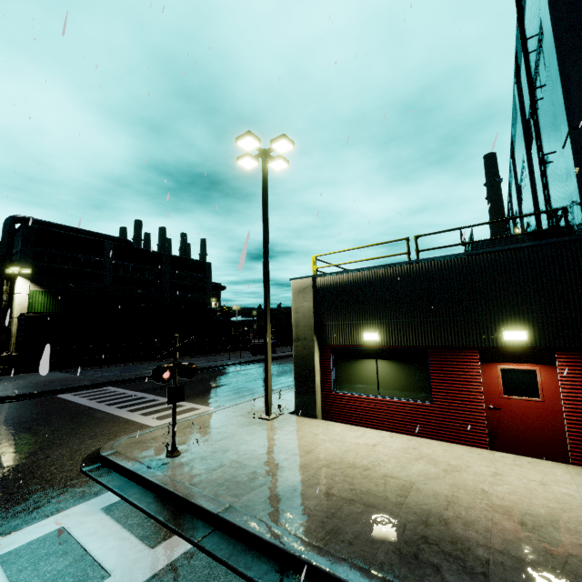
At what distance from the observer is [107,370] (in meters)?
26.2

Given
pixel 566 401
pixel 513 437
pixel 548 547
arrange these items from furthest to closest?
pixel 513 437 → pixel 566 401 → pixel 548 547

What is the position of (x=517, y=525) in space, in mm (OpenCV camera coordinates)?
(3454, 3565, 4430)

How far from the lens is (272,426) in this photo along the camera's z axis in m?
9.28

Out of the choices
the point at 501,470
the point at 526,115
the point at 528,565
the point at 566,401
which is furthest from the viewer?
the point at 526,115

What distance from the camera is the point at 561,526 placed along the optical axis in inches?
173

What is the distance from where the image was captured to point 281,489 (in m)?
5.59

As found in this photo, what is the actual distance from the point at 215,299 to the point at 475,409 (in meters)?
68.2

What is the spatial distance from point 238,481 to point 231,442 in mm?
2183

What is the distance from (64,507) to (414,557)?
632 cm

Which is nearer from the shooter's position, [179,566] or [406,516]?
[179,566]

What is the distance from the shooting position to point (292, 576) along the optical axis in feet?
12.7

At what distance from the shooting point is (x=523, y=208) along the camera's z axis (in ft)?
63.2

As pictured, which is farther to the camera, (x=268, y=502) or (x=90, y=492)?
(x=90, y=492)

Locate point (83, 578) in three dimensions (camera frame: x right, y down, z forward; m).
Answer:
(-2.85, 3.94, 3.99)

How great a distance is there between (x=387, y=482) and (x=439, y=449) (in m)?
2.28

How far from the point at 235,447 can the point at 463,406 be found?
608cm

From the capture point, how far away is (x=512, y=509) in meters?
4.80

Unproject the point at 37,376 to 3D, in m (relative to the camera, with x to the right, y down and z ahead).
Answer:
(-18.94, 6.43, 21.77)

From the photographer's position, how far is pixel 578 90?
6.68 m

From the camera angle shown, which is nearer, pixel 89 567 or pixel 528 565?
pixel 528 565

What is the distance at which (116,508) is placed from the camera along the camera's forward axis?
5562 mm

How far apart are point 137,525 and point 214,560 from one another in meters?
1.76
